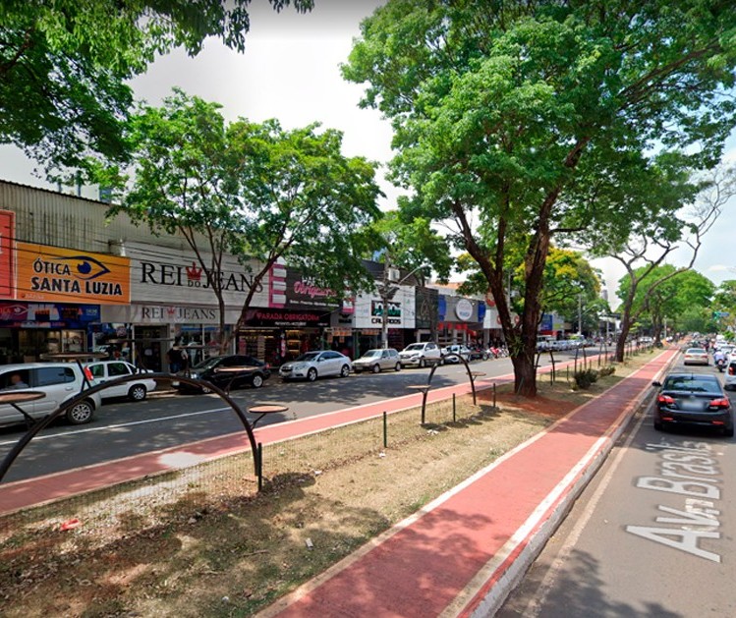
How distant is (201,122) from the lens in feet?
57.4

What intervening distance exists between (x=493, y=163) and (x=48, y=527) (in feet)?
35.5

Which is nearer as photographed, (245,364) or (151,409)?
(151,409)

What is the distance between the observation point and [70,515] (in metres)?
5.70

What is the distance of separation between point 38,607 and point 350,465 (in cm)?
482

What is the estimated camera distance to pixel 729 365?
20.4 metres

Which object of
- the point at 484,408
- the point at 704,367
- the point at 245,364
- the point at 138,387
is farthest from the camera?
the point at 704,367

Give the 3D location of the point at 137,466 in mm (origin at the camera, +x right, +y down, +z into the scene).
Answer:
(-4038, 2749, 8117)

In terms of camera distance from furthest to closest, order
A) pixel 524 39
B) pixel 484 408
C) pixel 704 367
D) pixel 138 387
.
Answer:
pixel 704 367 > pixel 138 387 > pixel 484 408 > pixel 524 39

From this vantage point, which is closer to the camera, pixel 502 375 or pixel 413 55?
pixel 413 55

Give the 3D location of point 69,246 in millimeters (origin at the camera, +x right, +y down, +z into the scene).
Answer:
(-12076, -2542, 18766)

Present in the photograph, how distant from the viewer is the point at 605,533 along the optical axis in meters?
5.79

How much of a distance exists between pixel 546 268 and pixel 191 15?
30164mm

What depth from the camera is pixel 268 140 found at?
65.2 feet

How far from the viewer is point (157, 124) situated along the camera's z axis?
17328mm

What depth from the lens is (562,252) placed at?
3356 cm

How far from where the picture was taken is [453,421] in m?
11.6

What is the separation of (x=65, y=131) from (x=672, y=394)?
18.4 m

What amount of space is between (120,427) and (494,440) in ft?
29.8

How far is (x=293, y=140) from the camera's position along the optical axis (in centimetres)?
2028

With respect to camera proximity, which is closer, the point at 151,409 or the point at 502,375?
the point at 151,409

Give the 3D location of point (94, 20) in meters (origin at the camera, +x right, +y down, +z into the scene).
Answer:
(-3.72, -3.93, 6.32)

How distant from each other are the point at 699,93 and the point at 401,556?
54.9 ft
